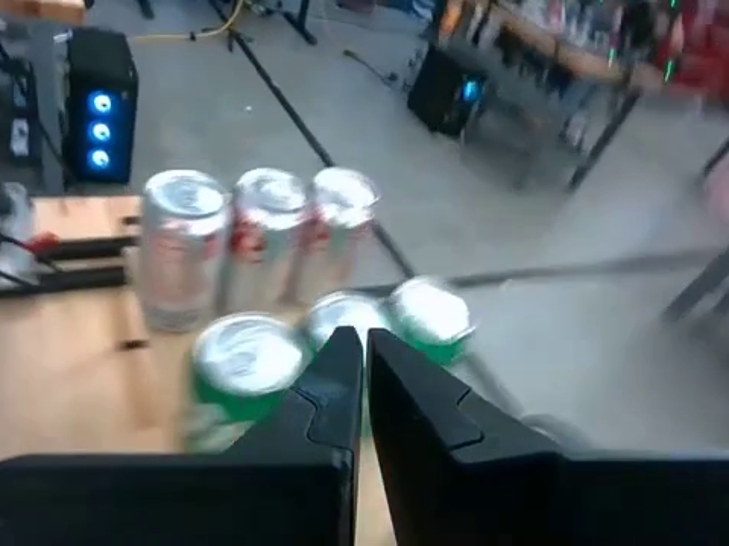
**Question:** How far away does point column 164, row 156 sit from the point where this was shot?
[A] 1.4 meters [B] 3.6 meters [C] 2.2 meters
**Answer:** [C] 2.2 meters

**Question:** I want to know how far point column 486, row 376 is from the camera.
[A] 7.0 meters [B] 13.4 meters [C] 1.9 meters [D] 3.6 meters
**Answer:** [C] 1.9 meters

**Question:** Please tell me whether point column 104, row 91 or point column 287, row 64 is farther from the camera.
[A] point column 104, row 91 [B] point column 287, row 64
**Answer:** [B] point column 287, row 64

**Question:** How far from the camera would you say point column 8, row 208 is?
[A] 0.3 meters [B] 0.6 meters
**Answer:** [B] 0.6 meters

**Question:** How far back from the lens is point column 492, row 21?
[A] 5.5 meters [B] 3.4 meters
**Answer:** [B] 3.4 meters

**Question:** Distance between point column 287, row 64 and point column 492, row 21 please
[A] 0.7 meters [B] 1.4 meters
**Answer:** [B] 1.4 meters

